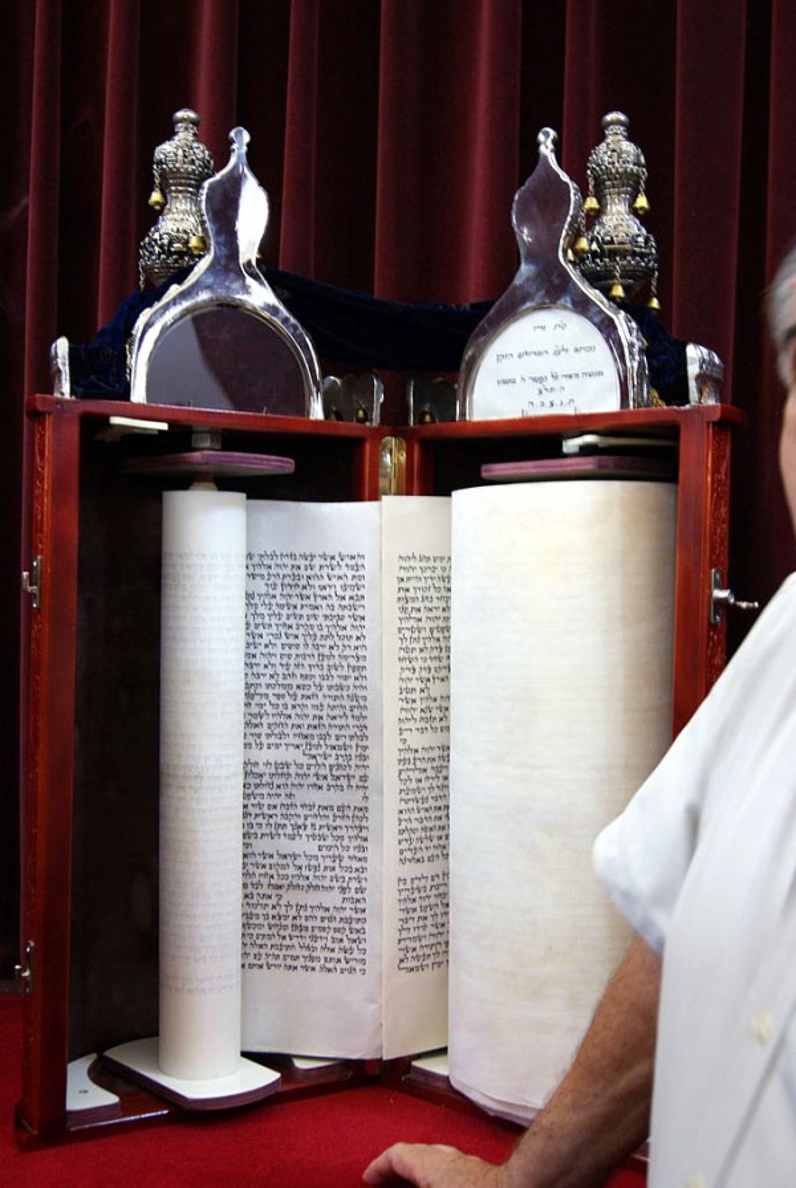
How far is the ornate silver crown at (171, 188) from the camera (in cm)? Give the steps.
Edges: (190, 109), (163, 284)
Physical span ≈ 21.1 cm
Span in the image = √((190 − 163)² + (284 − 109)²) = 177 px
Focal length ≈ 1410 px
Distance from the camera = focal length × physical span ÷ span in the image = 1410 × 21.1 ÷ 177 = 168.1 cm
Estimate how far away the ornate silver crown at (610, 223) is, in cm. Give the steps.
Edges: (611, 112), (620, 303)
Physical span ≈ 21.9 cm
Span in the image = √((620 − 611)² + (303 − 112)²) = 191 px
Distance from the camera = focal length × physical span ÷ span in the image = 1410 × 21.9 ÷ 191 = 161.7 cm
